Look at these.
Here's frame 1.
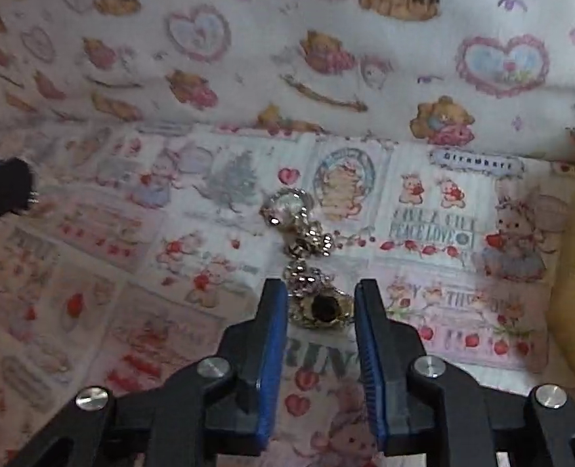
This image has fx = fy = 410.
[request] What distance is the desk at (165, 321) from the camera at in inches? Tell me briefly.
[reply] 6.4 inches from the camera.
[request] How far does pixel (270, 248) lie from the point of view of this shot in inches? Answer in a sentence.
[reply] It's roughly 6.7 inches from the lens.
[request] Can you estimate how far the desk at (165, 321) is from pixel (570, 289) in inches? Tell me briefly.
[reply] About 6.0 inches, straight-line.
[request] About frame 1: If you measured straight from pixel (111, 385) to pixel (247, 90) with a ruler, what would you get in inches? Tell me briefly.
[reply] Best guess: 5.9 inches.
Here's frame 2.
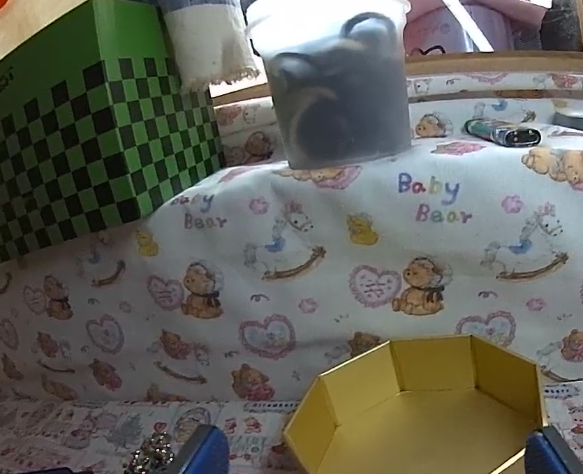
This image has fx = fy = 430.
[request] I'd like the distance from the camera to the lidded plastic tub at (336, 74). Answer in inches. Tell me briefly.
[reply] Roughly 8.6 inches.
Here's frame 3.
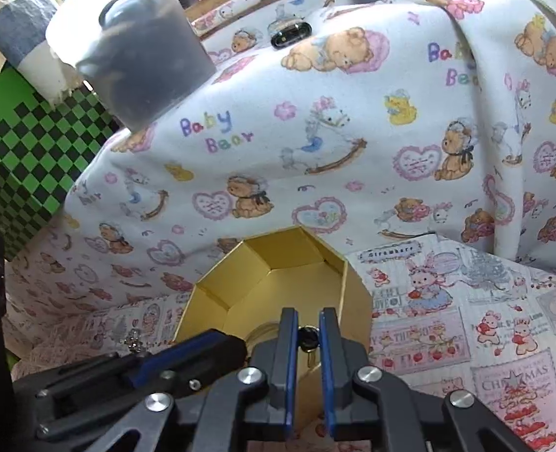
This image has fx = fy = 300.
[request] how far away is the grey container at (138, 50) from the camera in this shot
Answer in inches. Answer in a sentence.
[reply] It's 5.6 inches away.
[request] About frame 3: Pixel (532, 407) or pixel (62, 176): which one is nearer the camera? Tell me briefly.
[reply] Should be pixel (532, 407).
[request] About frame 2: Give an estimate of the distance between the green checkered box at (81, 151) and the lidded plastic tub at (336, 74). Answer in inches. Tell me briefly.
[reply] Around 5.8 inches.
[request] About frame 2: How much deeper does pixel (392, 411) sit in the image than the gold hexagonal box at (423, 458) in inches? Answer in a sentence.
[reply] The gap is 1.7 inches.
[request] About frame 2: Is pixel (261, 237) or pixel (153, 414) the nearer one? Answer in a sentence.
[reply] The closer one is pixel (261, 237).
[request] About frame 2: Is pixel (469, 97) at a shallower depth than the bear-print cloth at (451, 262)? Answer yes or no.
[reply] no
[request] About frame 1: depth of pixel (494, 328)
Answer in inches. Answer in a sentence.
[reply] It's roughly 5.0 inches from the lens.
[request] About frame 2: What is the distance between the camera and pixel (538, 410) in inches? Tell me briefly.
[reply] 6.3 inches, roughly.
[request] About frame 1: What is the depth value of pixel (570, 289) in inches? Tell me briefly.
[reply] 4.0 inches, roughly.
